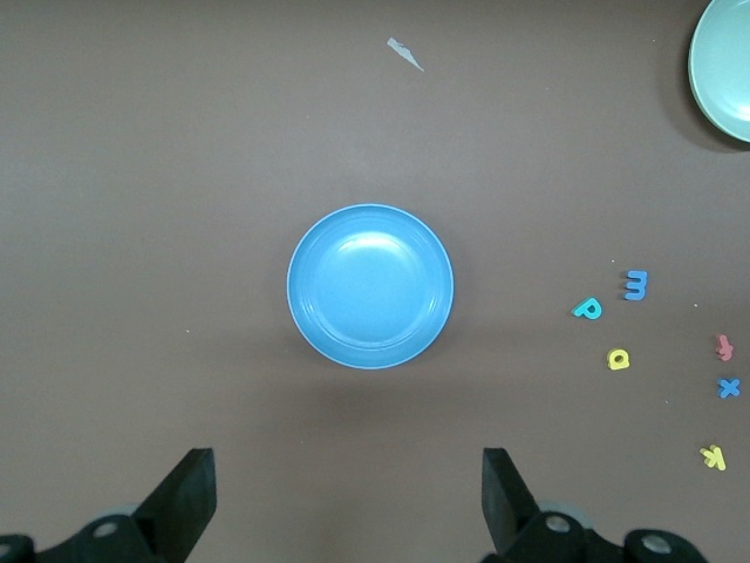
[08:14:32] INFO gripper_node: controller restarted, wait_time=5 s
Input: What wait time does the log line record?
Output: The log line records a wait time of 5 s.
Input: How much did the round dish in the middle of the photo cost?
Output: I can't tell its price from the photo.
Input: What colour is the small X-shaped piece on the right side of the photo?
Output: The X-shaped piece is blue.
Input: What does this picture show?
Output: It shows a blue plate in the middle of a grey-brown surface, with small colourful letter-like pieces to the right, part of a mint-green dish in the top corner and two black gripper parts at the bottom.
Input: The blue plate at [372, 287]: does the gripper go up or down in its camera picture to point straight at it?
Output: Up
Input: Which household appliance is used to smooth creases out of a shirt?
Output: An iron
